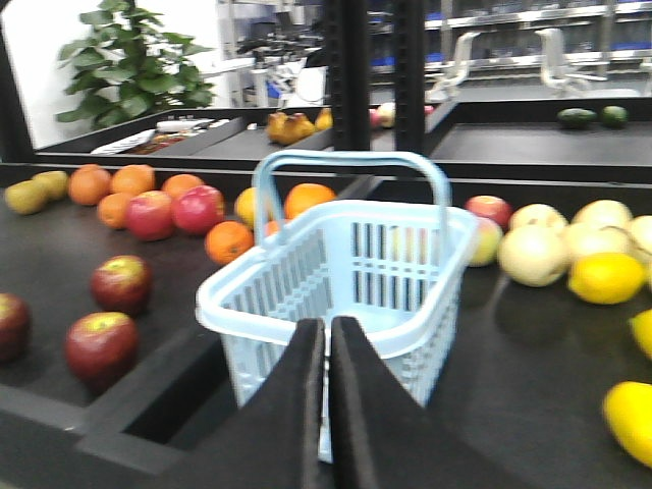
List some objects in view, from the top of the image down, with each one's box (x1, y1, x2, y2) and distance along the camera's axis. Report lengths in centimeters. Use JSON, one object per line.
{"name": "green avocado", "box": [600, 106, 629, 128], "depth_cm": 144.2}
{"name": "green avocado", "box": [557, 108, 597, 129], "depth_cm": 146.5}
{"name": "light blue plastic basket", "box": [197, 150, 477, 405], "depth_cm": 61.2}
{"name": "orange fruit", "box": [111, 164, 156, 196], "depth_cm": 115.7}
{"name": "orange fruit", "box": [67, 164, 111, 206], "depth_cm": 120.0}
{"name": "orange fruit", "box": [161, 173, 205, 199], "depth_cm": 105.3}
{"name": "yellow lemon", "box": [4, 179, 49, 215], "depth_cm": 118.8}
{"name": "orange fruit", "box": [284, 183, 336, 219], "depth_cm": 90.3}
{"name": "red apple", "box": [172, 185, 224, 235], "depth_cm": 93.2}
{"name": "red apple", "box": [125, 191, 175, 241], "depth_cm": 93.8}
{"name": "orange fruit", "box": [97, 193, 132, 229], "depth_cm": 102.8}
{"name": "red apple", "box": [464, 195, 513, 231], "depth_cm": 80.8}
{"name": "orange fruit", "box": [205, 220, 255, 265], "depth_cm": 80.3}
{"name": "yellow lemon", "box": [567, 252, 647, 305], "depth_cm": 61.2}
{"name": "red apple", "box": [91, 255, 153, 316], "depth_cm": 67.2}
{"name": "yellow lemon", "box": [630, 309, 652, 360], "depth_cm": 52.7}
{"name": "red apple", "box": [64, 312, 139, 394], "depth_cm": 52.7}
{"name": "yellow lemon", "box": [602, 381, 652, 468], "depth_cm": 41.9}

